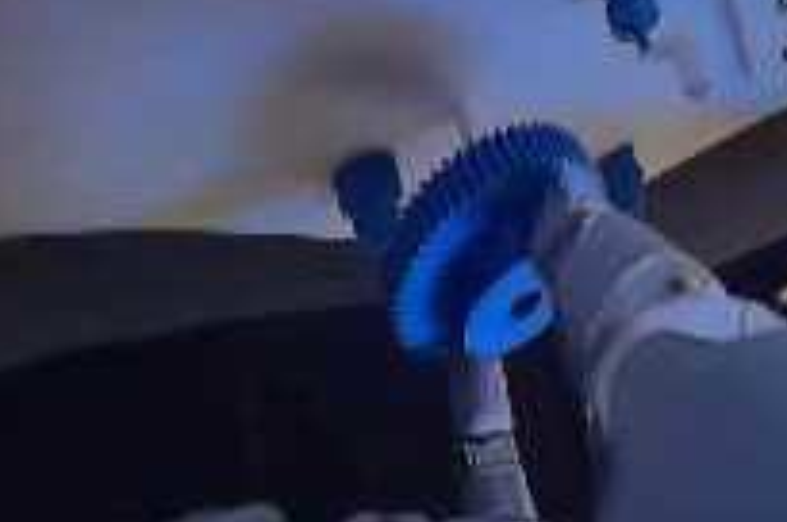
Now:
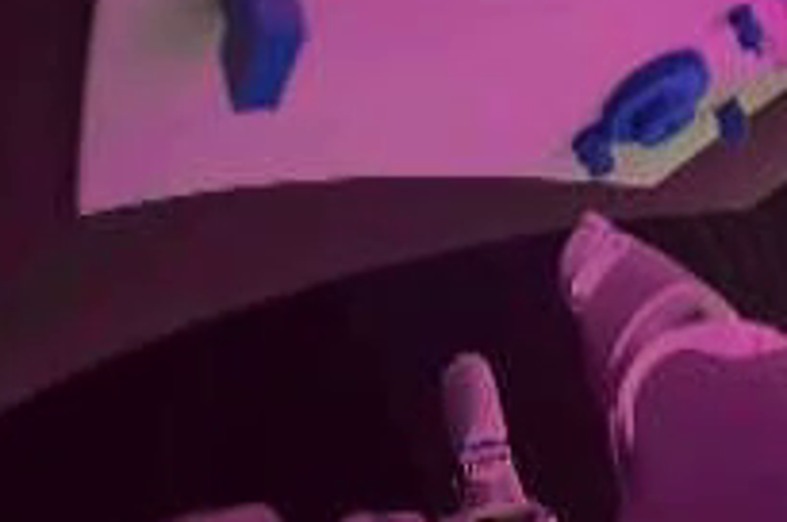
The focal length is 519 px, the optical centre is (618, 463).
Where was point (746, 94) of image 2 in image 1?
[645, 139]
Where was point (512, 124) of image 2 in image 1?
[189, 147]
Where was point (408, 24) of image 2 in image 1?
out of view
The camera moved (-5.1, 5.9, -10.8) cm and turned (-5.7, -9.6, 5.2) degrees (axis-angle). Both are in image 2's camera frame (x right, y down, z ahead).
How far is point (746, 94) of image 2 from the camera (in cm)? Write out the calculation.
In image 1: (645, 139)
Lens distortion: too large to triangulate
Depth ≈ 31.8 cm
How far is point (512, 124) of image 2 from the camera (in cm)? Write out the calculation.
In image 1: (189, 147)
Lens distortion: too large to triangulate
Depth ≈ 21.6 cm
